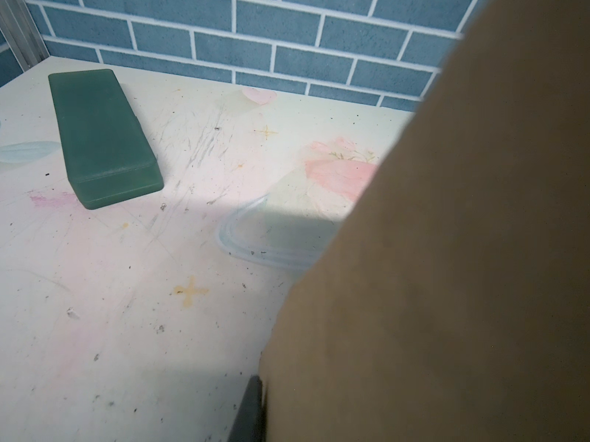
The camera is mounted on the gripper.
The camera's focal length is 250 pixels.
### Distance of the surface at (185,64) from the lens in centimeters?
About 40.8 cm.

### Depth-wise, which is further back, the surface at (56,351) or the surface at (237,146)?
The surface at (237,146).

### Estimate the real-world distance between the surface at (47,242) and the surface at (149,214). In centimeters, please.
About 7.5 cm.

